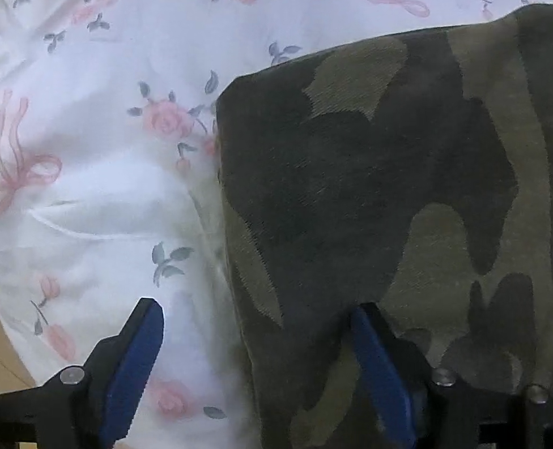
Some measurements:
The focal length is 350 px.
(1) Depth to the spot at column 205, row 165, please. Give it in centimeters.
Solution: I'd estimate 15.1 centimeters.
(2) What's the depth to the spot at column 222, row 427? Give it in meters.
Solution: Approximately 0.132 meters.
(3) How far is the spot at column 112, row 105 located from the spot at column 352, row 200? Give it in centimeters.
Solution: It's about 11.9 centimeters.
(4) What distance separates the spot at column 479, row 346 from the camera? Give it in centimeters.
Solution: Close to 10.0 centimeters.
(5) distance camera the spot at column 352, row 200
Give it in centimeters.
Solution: Roughly 11.3 centimeters from the viewpoint.
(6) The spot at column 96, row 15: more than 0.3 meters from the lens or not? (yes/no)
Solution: No
